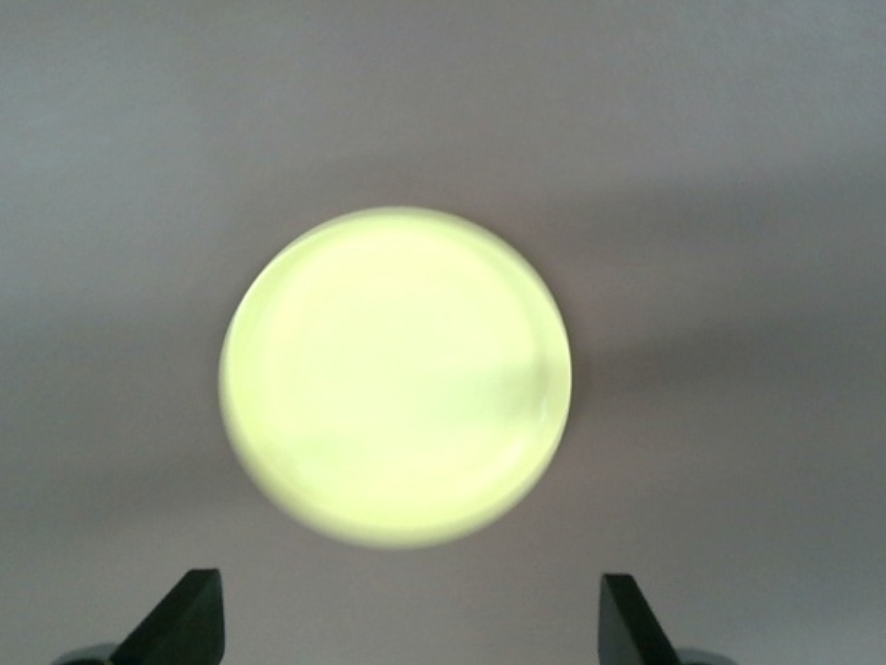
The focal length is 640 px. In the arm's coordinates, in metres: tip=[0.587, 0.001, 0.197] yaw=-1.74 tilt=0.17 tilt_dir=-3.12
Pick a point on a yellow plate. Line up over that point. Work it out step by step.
Yellow plate: at (395, 358)
Spot straight below the gripper: (424, 365)
Offset right in the picture ~ -0.015 m
Offset up in the picture ~ 0.005 m
Picture right, in the arm's axes = (cos(yaw), sin(yaw)) = (cos(-1.74), sin(-1.74)) = (-0.168, -0.986)
Picture up, in the arm's axes = (-sin(yaw), cos(yaw)) = (0.986, -0.168)
Move = offset right * picture right + offset up * picture up = -0.015 * (-0.168, -0.986) + 0.005 * (0.986, -0.168) = (0.007, 0.014) m
New position = tip + move = (0.587, 0.001) + (0.007, 0.014) = (0.594, 0.015) m
Length of the move = sqrt(0.007**2 + 0.014**2) = 0.016 m
Lined up already (within 0.02 m)? 0.016 < 0.02, so yes
